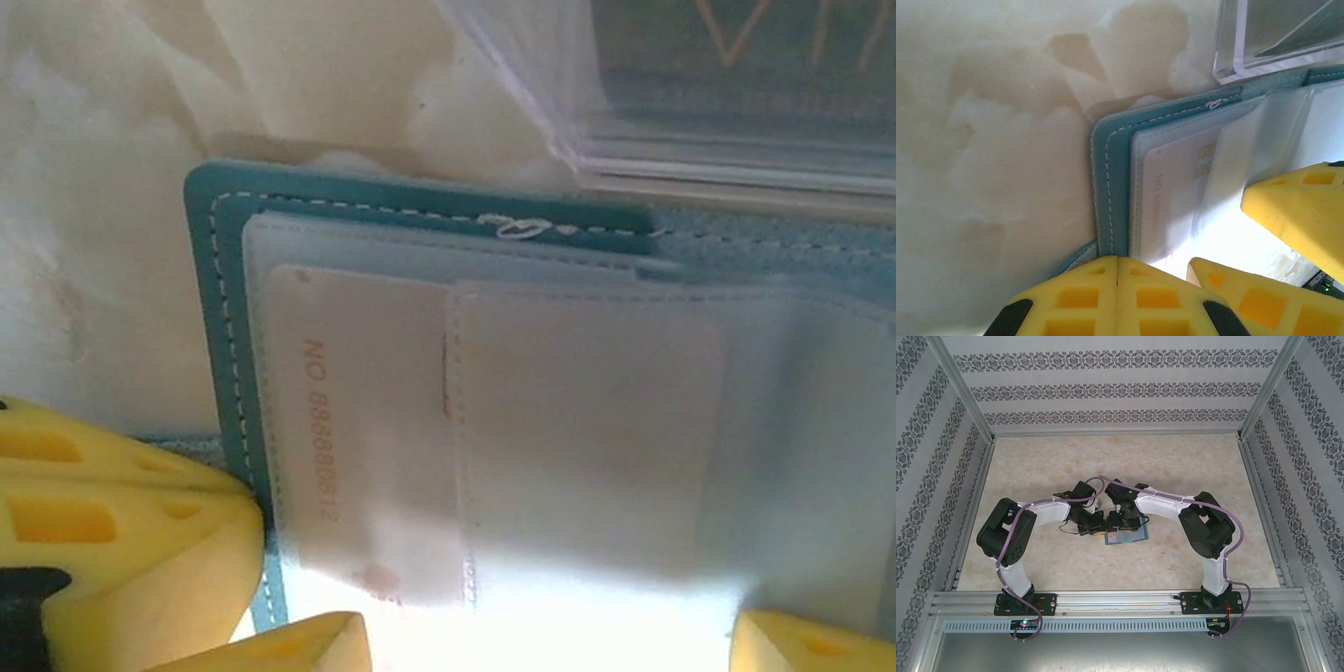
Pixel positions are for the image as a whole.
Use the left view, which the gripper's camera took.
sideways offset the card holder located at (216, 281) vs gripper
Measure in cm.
To be in line with the card holder located at (216, 281), the fingertips should slide 4 centimeters to the left.

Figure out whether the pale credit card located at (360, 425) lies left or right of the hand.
In this image, the pale credit card located at (360, 425) sits on the gripper's left.

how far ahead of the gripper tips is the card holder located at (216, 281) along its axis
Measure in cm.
The card holder located at (216, 281) lies ahead of the gripper tips, along the gripper axis, by 2 centimeters.

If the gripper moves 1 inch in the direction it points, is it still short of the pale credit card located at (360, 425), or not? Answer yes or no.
No.

